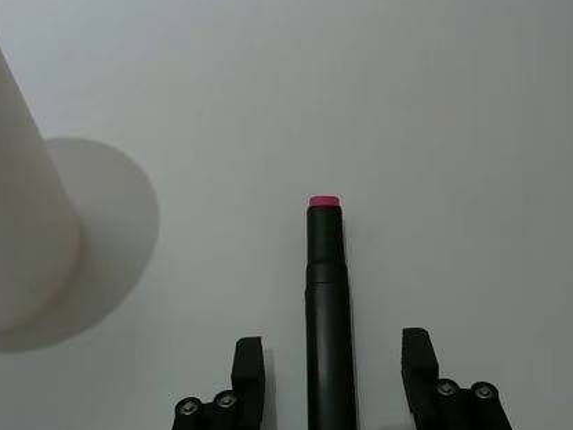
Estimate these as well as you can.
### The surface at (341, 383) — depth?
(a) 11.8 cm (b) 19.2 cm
b

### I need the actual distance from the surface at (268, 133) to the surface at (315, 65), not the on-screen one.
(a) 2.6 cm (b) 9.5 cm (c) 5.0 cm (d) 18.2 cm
c

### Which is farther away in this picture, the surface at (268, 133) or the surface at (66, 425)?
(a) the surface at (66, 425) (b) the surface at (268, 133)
b

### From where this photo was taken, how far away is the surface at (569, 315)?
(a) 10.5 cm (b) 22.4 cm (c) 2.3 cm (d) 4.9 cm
b

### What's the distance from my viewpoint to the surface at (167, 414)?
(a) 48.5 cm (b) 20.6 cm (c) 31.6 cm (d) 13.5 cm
b

